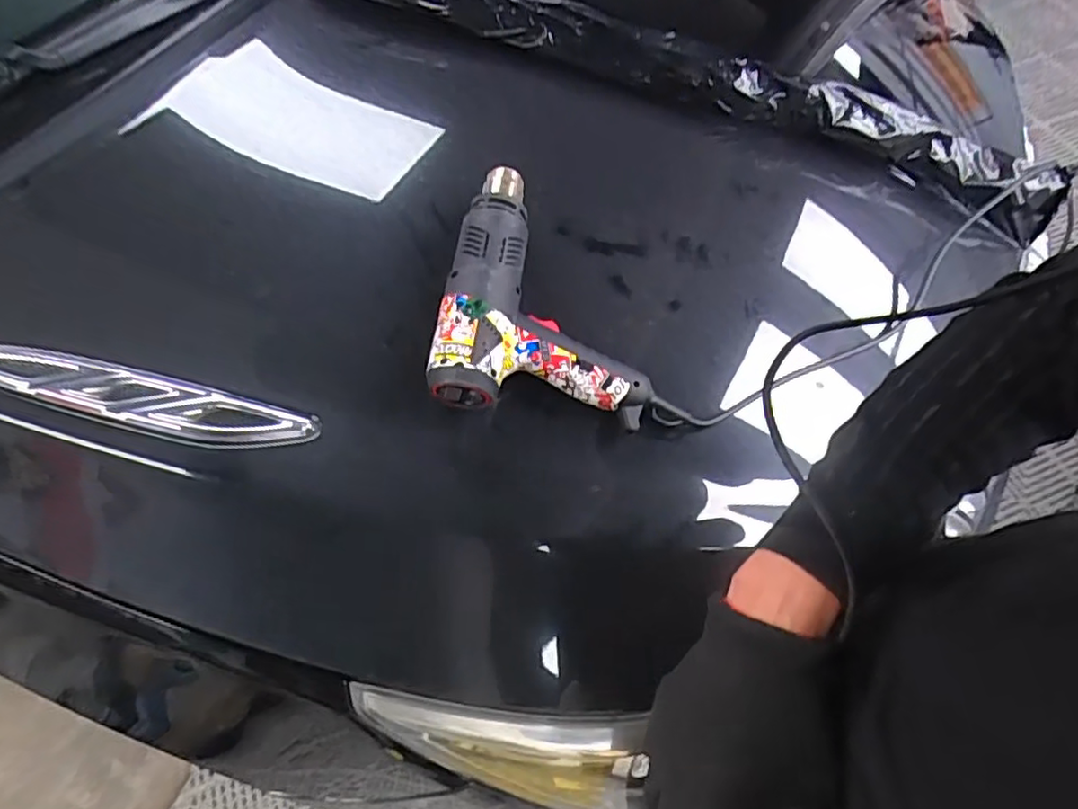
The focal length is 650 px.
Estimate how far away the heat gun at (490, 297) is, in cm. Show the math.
Edge pixels: (495, 166), (494, 404)
True size ≈ 20.6 cm
Size in pixels = √((495 - 494)² + (404 - 166)²) = 238 px
Depth = focal length · true size / size in pixels = 650 · 20.6 / 238 = 56.3 cm
